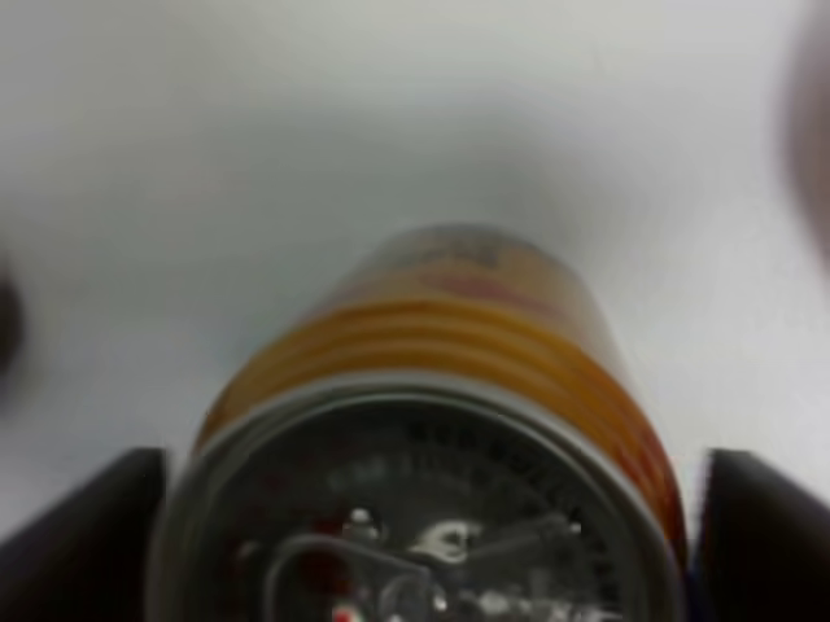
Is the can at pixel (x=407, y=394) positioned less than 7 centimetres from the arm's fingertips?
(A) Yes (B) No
(A) Yes
